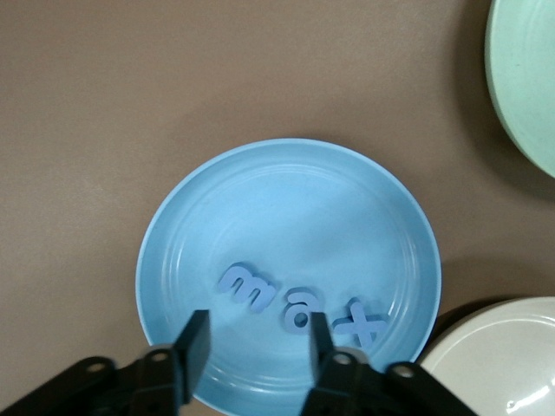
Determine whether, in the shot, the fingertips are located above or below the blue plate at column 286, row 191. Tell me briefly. The fingertips appear below the blue plate at column 286, row 191 in the shot.
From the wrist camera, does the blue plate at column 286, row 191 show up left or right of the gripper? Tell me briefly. The blue plate? right.
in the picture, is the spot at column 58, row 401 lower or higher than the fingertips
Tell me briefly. The spot at column 58, row 401 is lower in the picture.
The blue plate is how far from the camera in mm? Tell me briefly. Depth: 223 mm.
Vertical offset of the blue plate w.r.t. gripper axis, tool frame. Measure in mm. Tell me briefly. 70 mm up relative to the gripper axis.
